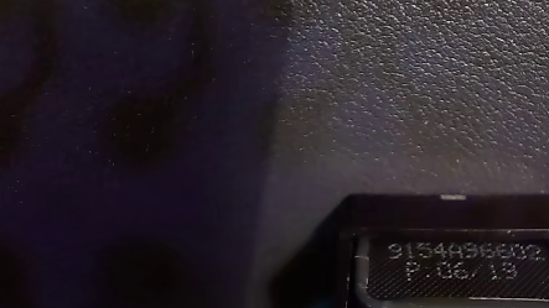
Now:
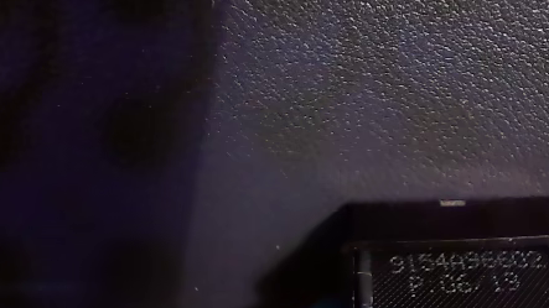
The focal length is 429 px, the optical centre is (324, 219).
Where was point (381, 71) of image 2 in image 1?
moved
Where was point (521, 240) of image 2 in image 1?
on the gripper
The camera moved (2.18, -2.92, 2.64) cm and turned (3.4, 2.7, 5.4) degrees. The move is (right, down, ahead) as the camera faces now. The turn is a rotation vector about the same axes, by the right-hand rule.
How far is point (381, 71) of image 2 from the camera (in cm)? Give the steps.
In image 1: it moved, so can't triangulate
Depth by eye: about 9.1 cm
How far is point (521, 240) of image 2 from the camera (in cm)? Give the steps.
In image 1: it moves with the camera, so can't triangulate
Depth by eye: about 9.5 cm
